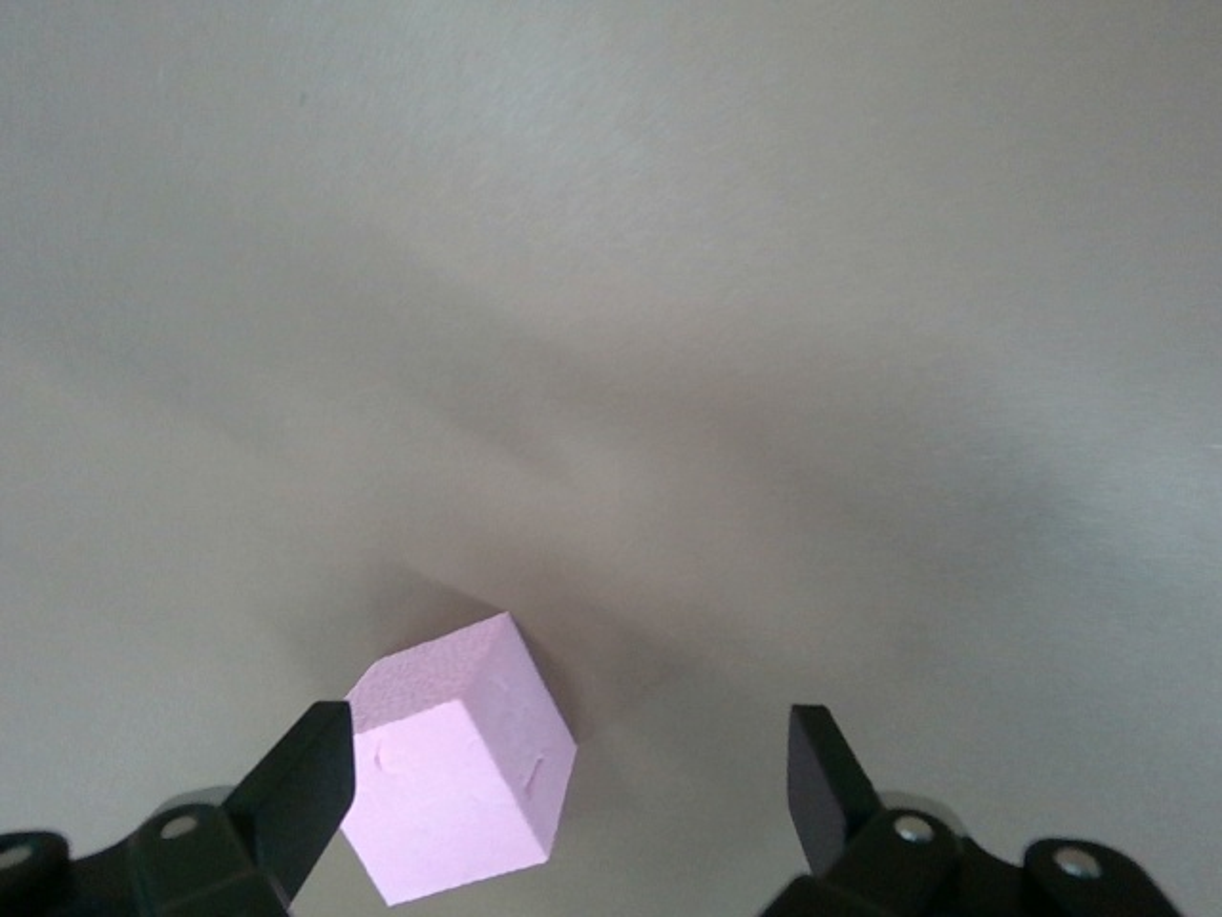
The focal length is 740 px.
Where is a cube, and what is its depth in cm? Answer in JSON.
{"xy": [463, 784], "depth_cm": 22.4}
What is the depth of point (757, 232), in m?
0.230
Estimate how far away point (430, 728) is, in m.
0.221
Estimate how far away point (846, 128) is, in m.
0.220
